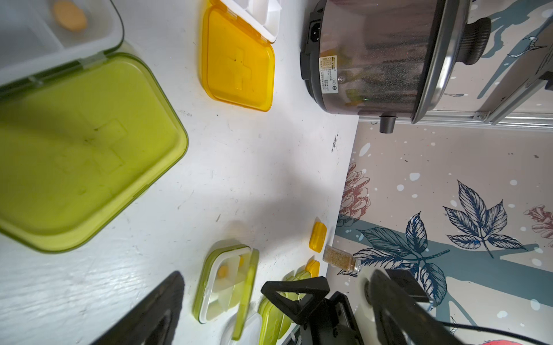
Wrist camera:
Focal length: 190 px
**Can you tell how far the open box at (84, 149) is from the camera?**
From the viewpoint of this photo, the open box at (84, 149) is 110 mm away.

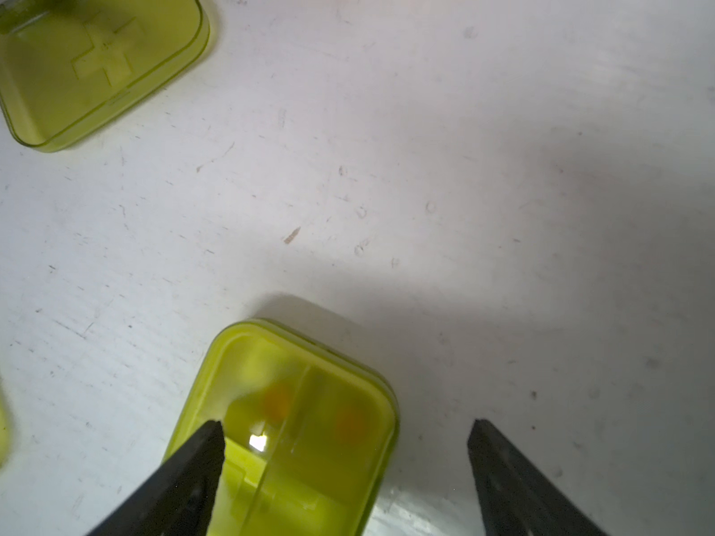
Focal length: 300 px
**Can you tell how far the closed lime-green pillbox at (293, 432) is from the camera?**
From the viewpoint of this photo, the closed lime-green pillbox at (293, 432) is 98 mm away.

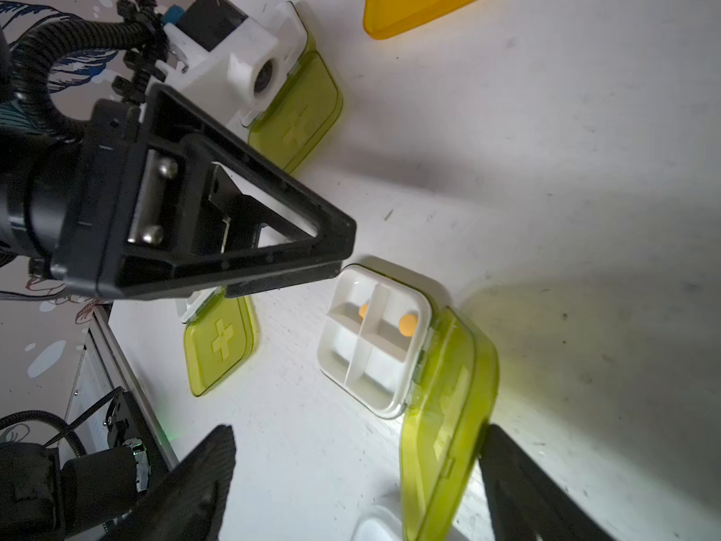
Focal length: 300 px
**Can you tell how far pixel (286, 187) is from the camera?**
From the viewpoint of this photo, pixel (286, 187) is 114 mm away.

